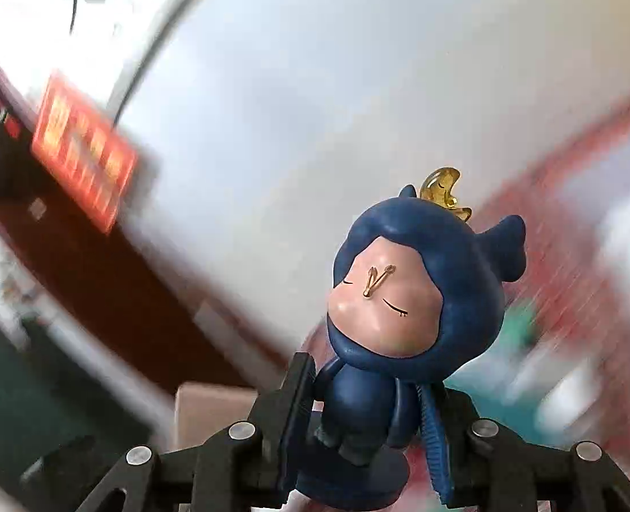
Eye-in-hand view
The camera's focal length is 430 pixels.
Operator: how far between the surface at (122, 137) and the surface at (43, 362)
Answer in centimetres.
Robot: approximately 158.0 centimetres
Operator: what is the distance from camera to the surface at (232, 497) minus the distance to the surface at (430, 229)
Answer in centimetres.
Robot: approximately -2.2 centimetres
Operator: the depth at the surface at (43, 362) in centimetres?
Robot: approximately 185.3 centimetres
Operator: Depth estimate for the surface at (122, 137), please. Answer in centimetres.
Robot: approximately 95.3 centimetres
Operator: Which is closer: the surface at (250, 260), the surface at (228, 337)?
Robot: the surface at (250, 260)
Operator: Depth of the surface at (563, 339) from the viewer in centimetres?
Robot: approximately 40.2 centimetres
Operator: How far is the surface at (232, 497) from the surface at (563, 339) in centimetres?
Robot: approximately 45.5 centimetres
